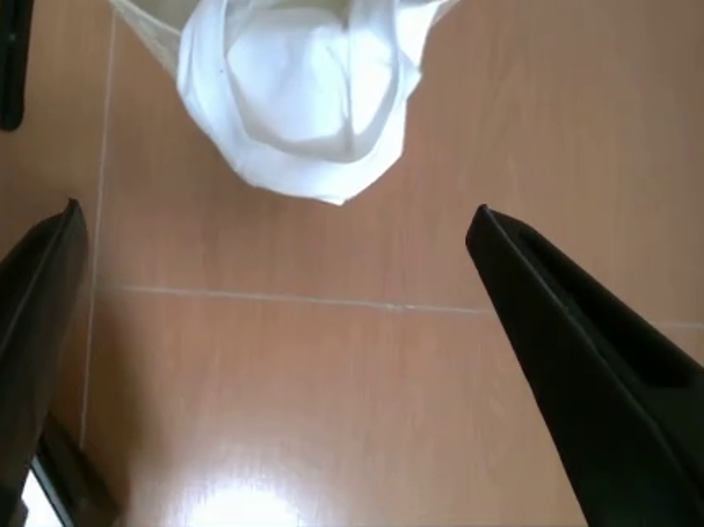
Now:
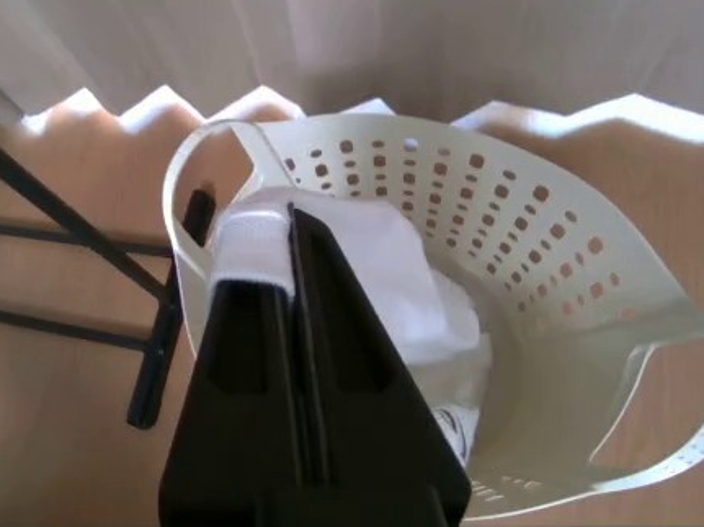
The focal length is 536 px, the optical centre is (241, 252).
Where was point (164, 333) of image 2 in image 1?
[12, 14]
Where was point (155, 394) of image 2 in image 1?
[15, 85]
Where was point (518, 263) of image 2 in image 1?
out of view
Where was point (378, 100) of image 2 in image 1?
out of view
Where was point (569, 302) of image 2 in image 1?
out of view
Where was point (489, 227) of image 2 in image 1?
out of view
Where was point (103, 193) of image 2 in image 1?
out of view
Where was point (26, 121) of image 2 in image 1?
out of view
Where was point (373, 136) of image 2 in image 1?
out of view
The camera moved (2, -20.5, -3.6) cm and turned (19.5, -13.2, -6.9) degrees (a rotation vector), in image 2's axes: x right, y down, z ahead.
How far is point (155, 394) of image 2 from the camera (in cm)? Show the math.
Same point in image 1: (15, 85)
Lens distortion: small
With the camera's turn undone = (15, 85) rotated by (-19.5, 13.2, 6.9) degrees = (166, 261)
Shift in y = 261 - 394 = -133 px
Pixels from centre = 261 - 252 = 9 px
Depth = (focal length · move down - pixels from centre · move ahead) / shift = (536 · (-20.5) - 9 · (-3.6)) / (-133) = (-10988 - (-32.4)) / (-133) = -10955.6 / (-133) = 82.4 cm
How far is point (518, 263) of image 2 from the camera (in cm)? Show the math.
Same point in image 1: out of view, so can't triangulate
Depth by eye ≈ 62.4 cm
